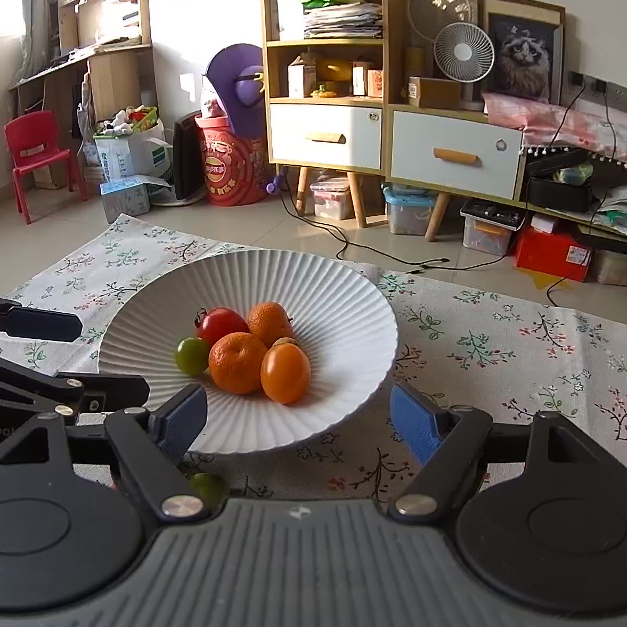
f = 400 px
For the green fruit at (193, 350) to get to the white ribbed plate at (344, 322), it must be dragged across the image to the right.
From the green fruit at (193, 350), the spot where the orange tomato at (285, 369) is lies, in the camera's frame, 65mm right, 7mm down and 29mm back.
